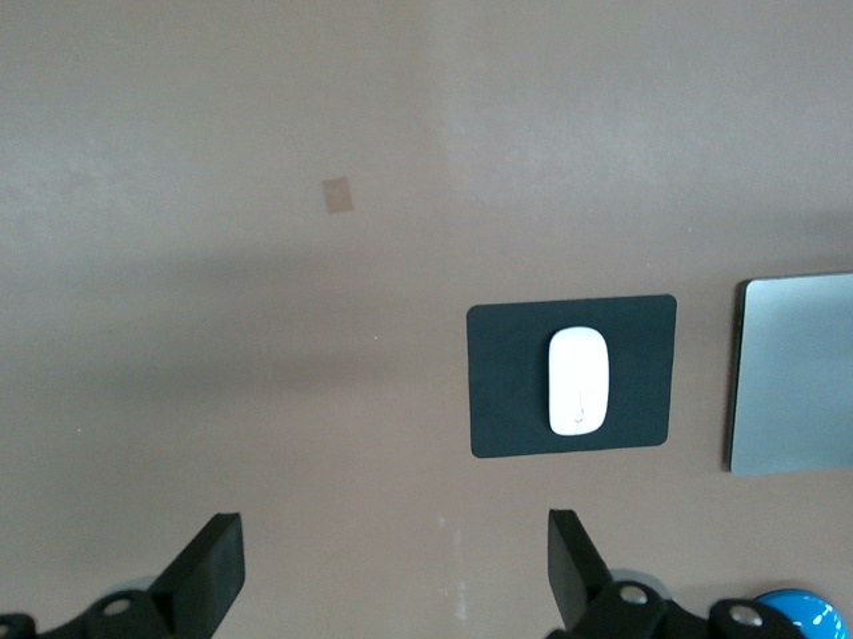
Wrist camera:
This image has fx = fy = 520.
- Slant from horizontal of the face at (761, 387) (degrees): 0 degrees
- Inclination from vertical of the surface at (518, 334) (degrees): 90 degrees
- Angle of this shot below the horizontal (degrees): 76 degrees
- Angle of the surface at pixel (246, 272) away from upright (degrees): 90 degrees
